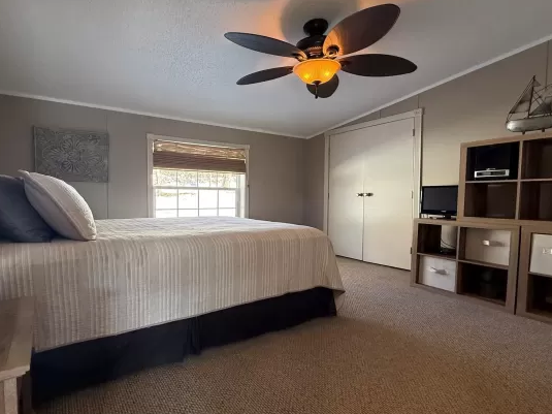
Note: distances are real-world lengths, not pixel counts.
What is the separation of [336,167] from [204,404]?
3.93 metres

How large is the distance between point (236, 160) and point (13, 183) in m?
3.23

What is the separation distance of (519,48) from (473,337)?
274cm

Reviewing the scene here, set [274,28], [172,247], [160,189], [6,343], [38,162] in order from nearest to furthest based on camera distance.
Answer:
[6,343] → [172,247] → [274,28] → [38,162] → [160,189]

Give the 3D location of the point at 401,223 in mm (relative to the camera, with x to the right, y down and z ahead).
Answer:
(1611, 214, 3847)

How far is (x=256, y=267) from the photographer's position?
1897 millimetres

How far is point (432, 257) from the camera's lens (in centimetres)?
305

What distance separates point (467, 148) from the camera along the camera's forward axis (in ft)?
9.40

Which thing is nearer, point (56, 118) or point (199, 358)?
point (199, 358)

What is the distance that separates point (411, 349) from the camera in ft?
6.08

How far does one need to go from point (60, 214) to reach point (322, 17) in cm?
219

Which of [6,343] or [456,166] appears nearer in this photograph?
[6,343]

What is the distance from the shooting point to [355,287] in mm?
3115

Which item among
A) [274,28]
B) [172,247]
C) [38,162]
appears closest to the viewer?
[172,247]

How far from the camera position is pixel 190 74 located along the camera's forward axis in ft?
9.65

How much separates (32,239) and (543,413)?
95.8 inches

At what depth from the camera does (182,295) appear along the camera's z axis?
1608 millimetres

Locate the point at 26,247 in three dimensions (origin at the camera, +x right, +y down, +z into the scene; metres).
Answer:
(-1.11, 0.18, 1.29)

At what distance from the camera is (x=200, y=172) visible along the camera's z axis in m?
4.23

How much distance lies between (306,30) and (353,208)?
9.11 feet

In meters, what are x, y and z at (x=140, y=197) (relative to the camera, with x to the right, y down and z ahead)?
(-1.73, -0.12, 3.73)

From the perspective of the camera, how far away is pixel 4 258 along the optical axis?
1191 millimetres

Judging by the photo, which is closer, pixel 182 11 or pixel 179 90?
pixel 182 11
